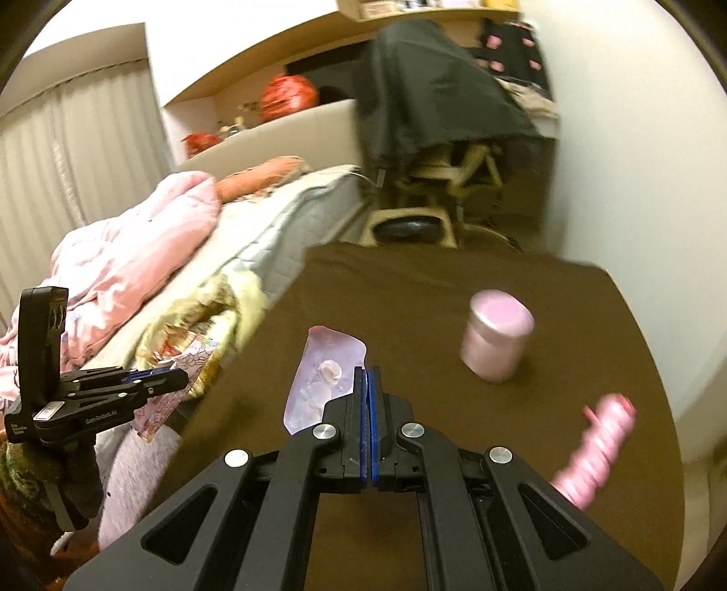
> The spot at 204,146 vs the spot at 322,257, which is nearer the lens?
spot at 322,257
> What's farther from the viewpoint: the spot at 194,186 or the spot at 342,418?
spot at 194,186
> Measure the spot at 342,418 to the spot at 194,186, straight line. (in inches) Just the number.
51.3
